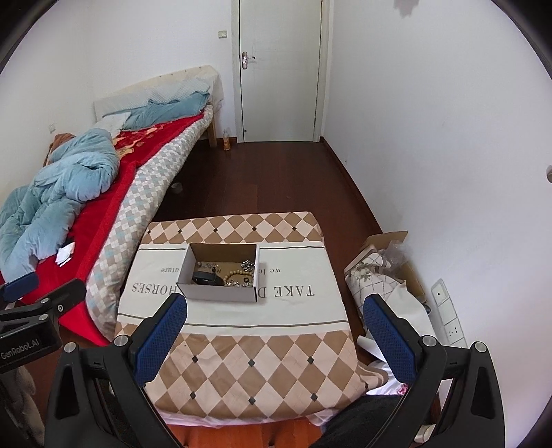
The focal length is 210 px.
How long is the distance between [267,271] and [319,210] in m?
0.972

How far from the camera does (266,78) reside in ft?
5.610

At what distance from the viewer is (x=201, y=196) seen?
1.513 m

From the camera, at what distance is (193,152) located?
2.082 meters

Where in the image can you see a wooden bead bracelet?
[238,275]

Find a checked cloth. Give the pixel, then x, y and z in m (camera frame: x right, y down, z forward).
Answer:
(255,358), at (-0.038, 0.256, 0.382)

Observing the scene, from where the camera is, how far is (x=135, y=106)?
1.610 meters

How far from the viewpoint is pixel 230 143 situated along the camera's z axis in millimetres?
2202

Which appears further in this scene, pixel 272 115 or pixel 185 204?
pixel 272 115

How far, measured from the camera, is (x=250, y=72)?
5.407 feet

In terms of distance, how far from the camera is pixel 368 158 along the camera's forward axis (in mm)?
1254

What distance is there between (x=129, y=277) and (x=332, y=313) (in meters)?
0.556

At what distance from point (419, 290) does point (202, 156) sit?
2.144m

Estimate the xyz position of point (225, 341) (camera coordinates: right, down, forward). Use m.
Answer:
(-0.105, 0.230, 0.405)

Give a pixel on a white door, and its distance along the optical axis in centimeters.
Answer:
[279, 69], 164.5 centimeters

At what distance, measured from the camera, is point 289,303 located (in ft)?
1.558

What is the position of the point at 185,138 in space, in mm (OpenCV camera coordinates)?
(-583, -624, 1202)

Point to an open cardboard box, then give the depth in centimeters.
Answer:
(217, 293), 44.5 centimeters

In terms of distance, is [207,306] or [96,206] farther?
[96,206]

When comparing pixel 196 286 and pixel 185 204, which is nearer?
pixel 196 286

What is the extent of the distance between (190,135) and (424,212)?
57.21 inches
